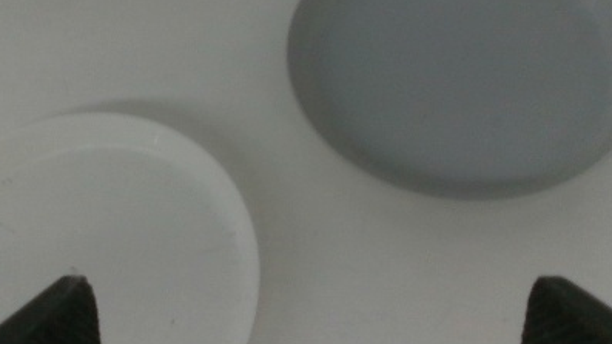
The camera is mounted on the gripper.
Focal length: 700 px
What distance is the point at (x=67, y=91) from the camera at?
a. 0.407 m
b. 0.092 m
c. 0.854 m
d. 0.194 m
a.
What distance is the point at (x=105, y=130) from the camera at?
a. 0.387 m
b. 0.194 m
a.
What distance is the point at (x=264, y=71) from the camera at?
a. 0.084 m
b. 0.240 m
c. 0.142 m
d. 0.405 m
d.
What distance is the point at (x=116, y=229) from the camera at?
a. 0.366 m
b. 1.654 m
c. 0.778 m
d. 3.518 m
a.
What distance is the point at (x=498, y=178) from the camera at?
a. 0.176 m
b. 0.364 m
b.
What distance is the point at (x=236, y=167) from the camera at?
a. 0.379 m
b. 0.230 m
a.
